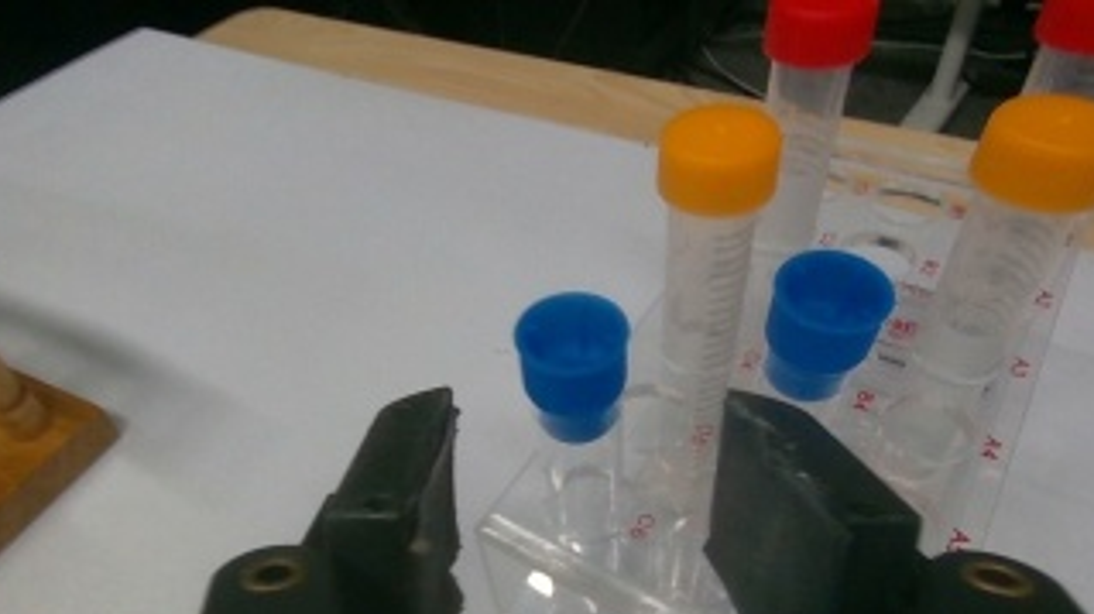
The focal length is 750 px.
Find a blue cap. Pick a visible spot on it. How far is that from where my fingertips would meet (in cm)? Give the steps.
Where the fingertips would meet: pixel (572, 454), depth ≈ 11.2 cm
Blue cap: pixel (571, 331), depth ≈ 11.0 cm
Forward = object depth − fingertip depth = 11.0 − 11.2 = -0.2 cm
Right of the fingertips ≈ 0.0 cm
Down from the fingertips ≈ -1.8 cm
Distance = √(forward² + right² + down²) = √((-0.2)² + 0.0² + (-1.8)²) = 1.8 cm
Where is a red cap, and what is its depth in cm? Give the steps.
Location: (824, 39)
Edges: (766, 34), (872, 34)
Size in pixels = 872 − 766 = 106 px
Physical size ≈ 2.0 cm
Distance = focal length × physical size / size in pixels = 750 × 2.0 / 106 = 14.2 cm
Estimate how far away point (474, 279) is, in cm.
30.2
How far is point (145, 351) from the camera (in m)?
0.295
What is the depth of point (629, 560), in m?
0.134
